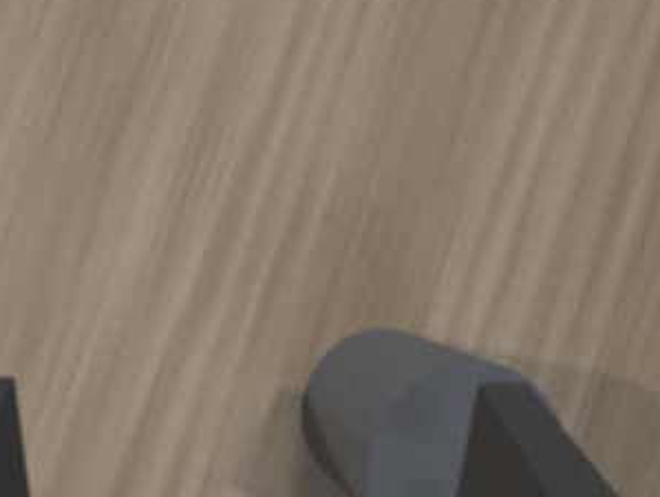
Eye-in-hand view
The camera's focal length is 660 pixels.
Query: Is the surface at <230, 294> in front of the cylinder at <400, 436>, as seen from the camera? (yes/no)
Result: No.
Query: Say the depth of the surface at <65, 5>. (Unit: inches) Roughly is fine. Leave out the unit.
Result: 5
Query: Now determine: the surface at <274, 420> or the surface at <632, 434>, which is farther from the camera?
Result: surface at <632, 434>
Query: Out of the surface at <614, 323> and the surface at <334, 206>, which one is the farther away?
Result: surface at <614, 323>
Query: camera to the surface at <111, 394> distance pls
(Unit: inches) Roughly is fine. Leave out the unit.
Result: 5
